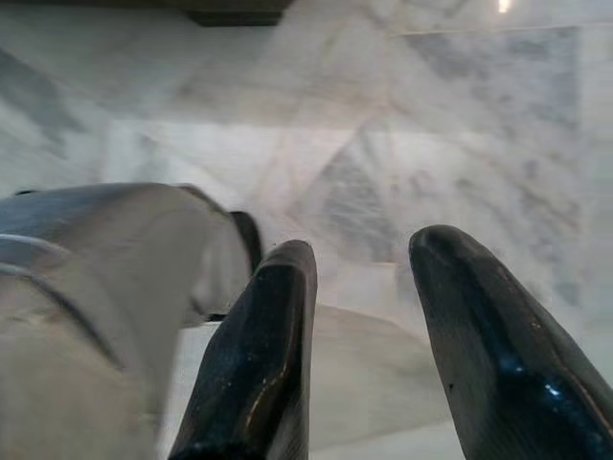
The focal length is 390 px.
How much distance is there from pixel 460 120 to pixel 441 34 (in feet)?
0.458

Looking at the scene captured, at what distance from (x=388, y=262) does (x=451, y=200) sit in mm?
145

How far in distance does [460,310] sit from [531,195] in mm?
673

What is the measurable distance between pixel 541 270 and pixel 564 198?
0.127m

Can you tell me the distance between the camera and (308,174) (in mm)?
614

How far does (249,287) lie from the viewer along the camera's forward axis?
0.072m

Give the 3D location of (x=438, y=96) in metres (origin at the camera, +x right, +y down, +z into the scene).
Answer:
(0.214, -0.208, 0.617)

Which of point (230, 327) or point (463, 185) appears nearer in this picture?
point (230, 327)

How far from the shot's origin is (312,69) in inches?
23.82

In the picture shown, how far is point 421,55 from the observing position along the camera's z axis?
61.1cm

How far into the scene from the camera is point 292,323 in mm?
63

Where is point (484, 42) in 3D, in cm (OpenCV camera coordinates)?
(28.8, -29.4, 61.4)

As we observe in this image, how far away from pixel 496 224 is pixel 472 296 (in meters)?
0.642

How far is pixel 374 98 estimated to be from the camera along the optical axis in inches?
24.08

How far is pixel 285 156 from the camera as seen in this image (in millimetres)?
617

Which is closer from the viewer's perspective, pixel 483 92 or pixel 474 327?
pixel 474 327

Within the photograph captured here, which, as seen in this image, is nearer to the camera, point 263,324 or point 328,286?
point 263,324

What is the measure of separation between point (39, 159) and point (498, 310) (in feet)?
2.319

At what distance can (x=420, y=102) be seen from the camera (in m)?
0.616

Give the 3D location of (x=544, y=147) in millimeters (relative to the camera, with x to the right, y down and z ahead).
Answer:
(397, -130, 634)

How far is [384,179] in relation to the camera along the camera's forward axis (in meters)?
0.618
